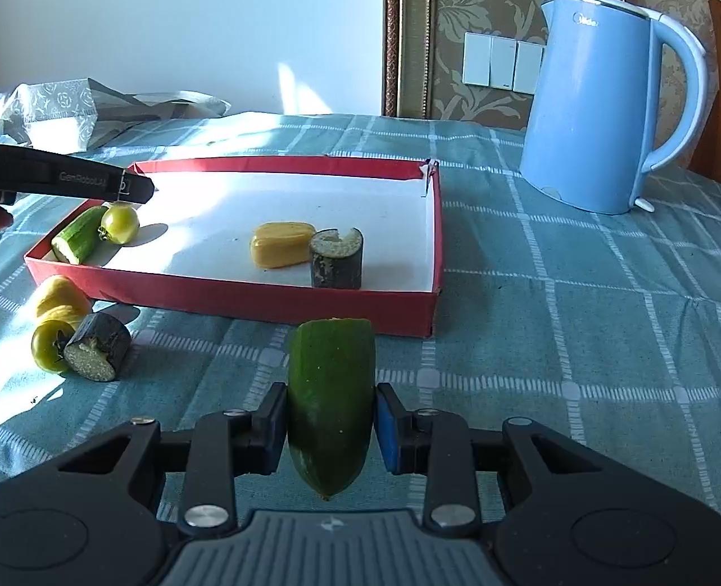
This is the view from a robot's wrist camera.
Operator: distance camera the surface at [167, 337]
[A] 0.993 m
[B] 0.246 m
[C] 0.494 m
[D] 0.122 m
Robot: B
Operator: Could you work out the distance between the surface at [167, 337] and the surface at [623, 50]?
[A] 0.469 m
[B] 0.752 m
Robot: A
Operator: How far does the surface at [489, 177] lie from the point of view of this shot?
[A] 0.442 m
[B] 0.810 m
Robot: A
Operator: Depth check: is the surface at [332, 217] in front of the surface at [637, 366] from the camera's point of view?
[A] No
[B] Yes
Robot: A
